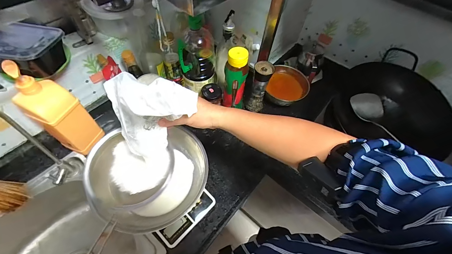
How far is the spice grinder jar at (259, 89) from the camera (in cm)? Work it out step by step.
Opposite edges: (266, 61), (253, 112)
True span ≈ 17.3 cm
Apparent span = sqrt((266 - 253)^2 + (112 - 61)^2) = 53 px
Focal length ≈ 210 px
Distance = focal length * true span / apparent span = 210 * 17.3 / 53 = 68.5 cm
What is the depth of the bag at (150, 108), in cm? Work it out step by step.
Opposite edges: (107, 95), (198, 95)
True span ≈ 16.3 cm
Apparent span = 198 - 107 = 91 px
Distance = focal length * true span / apparent span = 210 * 16.3 / 91 = 37.6 cm
